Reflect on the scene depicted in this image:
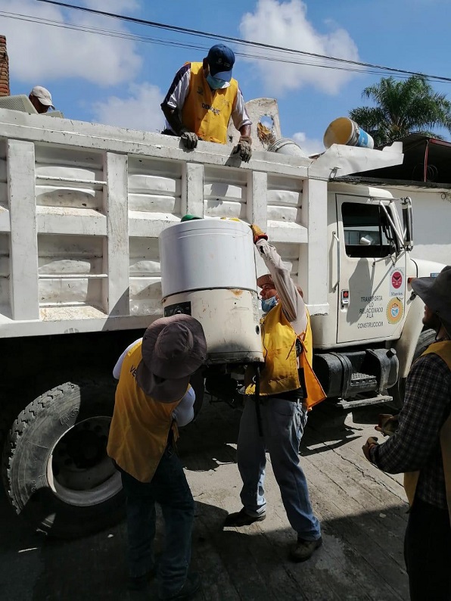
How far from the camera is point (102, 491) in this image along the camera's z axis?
117 inches

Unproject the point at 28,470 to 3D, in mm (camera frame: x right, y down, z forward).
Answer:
(-1174, 1012, 2684)

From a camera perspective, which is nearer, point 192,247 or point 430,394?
point 430,394

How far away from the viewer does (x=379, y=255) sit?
14.4ft

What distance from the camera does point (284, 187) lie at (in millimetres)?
3535

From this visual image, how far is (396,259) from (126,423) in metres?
3.29

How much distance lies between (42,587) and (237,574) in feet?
3.49

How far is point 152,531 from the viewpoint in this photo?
235 cm

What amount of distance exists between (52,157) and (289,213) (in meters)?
1.78

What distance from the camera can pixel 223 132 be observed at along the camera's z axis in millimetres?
3674

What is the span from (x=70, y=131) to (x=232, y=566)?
8.92 feet

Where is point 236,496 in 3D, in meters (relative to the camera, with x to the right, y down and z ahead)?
(0.08, 1.47, 3.37)

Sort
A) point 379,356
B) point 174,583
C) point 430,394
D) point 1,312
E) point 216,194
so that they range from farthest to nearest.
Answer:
point 379,356, point 216,194, point 1,312, point 174,583, point 430,394

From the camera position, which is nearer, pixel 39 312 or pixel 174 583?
pixel 174 583

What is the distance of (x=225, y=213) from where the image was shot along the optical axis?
326 centimetres

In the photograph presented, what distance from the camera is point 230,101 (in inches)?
146

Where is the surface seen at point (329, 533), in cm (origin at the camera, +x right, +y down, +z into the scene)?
(67, 151, 291)

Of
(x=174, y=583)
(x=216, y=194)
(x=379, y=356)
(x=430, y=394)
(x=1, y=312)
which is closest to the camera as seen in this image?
(x=430, y=394)

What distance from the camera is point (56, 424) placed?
275cm

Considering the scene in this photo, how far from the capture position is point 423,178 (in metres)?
9.17

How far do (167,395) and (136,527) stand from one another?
2.70 feet

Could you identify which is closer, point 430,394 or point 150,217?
point 430,394

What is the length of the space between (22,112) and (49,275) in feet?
3.06
